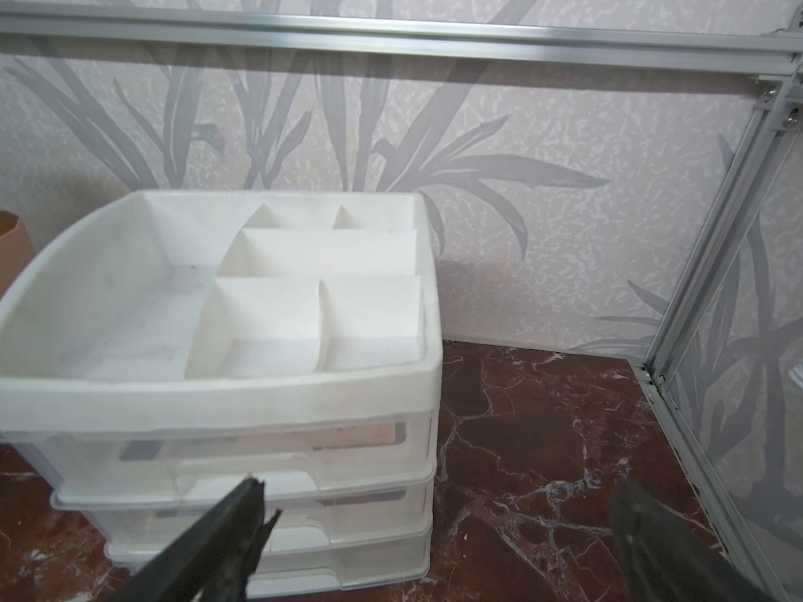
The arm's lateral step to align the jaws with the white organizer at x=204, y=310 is 13.4 centimeters left.
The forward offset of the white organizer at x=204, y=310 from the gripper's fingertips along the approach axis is 11.1 centimeters.
